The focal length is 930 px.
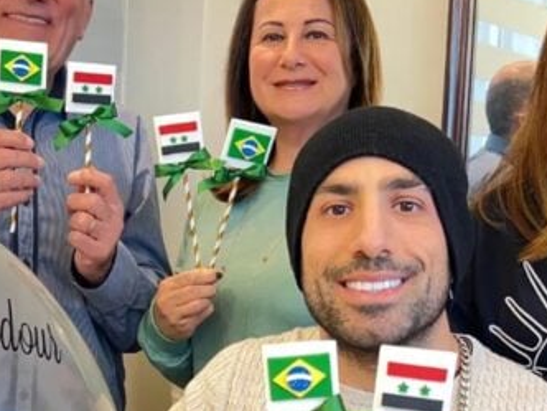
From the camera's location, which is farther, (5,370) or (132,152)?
(132,152)

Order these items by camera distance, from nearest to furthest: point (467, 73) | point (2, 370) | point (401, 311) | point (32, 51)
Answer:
point (2, 370) → point (401, 311) → point (32, 51) → point (467, 73)

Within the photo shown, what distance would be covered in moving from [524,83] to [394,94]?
324mm

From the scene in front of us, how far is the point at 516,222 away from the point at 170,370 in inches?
23.3

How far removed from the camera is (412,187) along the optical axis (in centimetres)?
104

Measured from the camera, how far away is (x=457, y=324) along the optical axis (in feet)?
4.31

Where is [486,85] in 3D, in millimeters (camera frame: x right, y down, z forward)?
(445, -251, 1983)

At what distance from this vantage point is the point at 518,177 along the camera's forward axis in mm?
1347

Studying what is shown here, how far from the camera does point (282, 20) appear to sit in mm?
1539

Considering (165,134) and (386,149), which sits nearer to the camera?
(386,149)

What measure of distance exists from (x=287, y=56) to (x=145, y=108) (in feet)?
2.99

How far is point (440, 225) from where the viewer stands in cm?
105

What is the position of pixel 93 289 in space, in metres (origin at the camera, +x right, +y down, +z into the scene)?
(-0.28, 0.13, 1.42)

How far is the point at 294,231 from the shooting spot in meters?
1.10

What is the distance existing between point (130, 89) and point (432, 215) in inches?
55.2

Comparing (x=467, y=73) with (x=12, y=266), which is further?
(x=467, y=73)

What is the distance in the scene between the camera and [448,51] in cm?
200

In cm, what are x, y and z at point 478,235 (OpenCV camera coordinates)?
(28, 4, 131)

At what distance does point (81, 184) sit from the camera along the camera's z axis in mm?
1356

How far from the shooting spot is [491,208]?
134cm

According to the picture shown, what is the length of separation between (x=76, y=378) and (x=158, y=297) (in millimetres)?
623

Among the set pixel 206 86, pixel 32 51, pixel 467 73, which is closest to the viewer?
pixel 32 51

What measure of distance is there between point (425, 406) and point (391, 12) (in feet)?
4.94
